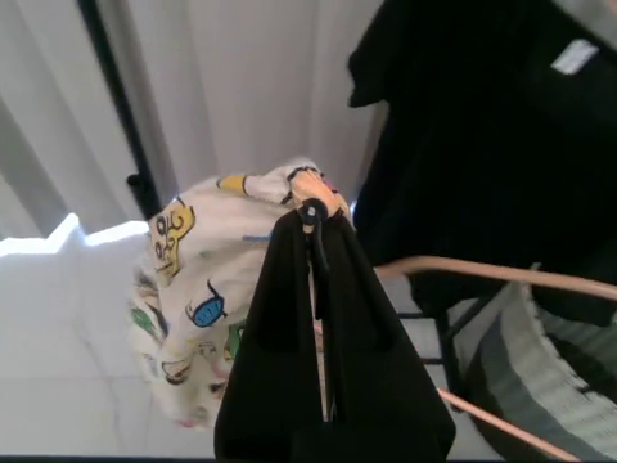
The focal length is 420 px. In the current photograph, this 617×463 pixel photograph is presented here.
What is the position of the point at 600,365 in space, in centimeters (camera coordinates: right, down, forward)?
(74.7, 34.6, 112.9)

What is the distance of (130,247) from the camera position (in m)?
1.30

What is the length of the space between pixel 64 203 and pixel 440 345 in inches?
48.38

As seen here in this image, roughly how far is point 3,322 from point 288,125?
1.01 metres

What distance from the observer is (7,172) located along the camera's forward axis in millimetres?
1040

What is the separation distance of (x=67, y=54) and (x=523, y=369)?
113.9 centimetres

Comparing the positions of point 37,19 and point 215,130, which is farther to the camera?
point 215,130

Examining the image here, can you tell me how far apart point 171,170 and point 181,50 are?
1.231ft

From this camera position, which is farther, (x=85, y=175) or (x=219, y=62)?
(x=85, y=175)

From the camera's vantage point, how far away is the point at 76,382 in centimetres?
109.4

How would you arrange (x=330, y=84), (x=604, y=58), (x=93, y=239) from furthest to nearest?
1. (x=93, y=239)
2. (x=330, y=84)
3. (x=604, y=58)

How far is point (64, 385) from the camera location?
108.7cm

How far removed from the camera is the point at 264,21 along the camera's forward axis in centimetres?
78.6

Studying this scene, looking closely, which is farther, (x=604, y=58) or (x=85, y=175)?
(x=85, y=175)

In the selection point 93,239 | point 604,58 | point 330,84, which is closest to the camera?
point 604,58

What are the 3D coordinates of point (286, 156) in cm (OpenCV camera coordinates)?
(-6.0, -19.5, 108.5)

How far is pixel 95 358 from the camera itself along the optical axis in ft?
3.71

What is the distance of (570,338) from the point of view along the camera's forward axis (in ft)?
3.77

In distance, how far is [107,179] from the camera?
1117 mm

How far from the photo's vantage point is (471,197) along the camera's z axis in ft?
2.20

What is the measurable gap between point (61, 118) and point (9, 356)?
2.298 ft

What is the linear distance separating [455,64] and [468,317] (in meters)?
0.80

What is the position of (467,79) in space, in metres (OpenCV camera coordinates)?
(0.209, -0.203, 0.573)
